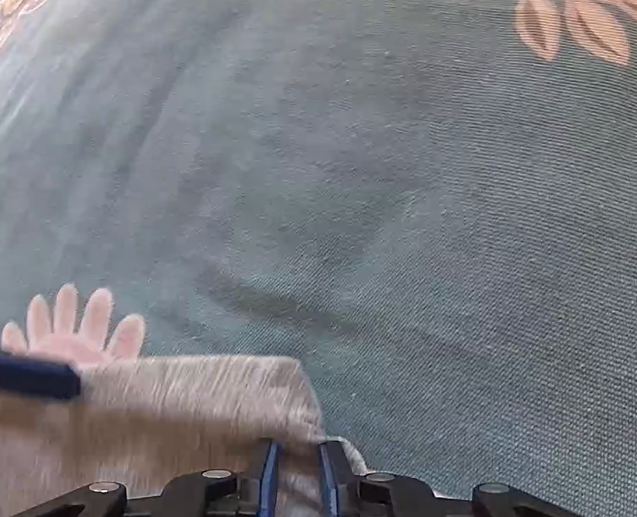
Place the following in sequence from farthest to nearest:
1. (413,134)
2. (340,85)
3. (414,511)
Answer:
(340,85) > (413,134) > (414,511)

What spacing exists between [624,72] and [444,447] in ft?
0.50

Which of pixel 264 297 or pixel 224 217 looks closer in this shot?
pixel 264 297

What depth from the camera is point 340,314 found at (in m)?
0.18

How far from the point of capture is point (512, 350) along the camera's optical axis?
0.15m

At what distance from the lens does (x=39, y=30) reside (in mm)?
378

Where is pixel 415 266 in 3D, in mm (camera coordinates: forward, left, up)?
(172, -33, -2)

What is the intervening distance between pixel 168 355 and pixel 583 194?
0.552ft

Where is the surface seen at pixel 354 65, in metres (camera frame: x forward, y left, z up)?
(0.215, -0.016, 0.084)

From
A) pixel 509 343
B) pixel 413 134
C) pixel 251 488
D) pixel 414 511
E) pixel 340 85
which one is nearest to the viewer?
pixel 414 511

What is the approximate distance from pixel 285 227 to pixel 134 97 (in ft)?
0.46

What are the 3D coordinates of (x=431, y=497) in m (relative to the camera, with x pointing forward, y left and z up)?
(0.089, -0.022, -0.045)

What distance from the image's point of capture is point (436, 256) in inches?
6.71

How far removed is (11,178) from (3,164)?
23 millimetres

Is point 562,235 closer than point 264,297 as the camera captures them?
Yes

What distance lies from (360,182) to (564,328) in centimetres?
9.0

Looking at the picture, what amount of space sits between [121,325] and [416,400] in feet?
0.45

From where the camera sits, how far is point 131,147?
0.26 metres

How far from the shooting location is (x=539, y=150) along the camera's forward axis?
0.550 feet

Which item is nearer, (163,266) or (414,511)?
(414,511)

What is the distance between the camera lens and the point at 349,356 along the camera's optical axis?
0.17 m

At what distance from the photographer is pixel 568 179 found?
159mm

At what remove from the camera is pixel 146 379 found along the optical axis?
18.3 cm
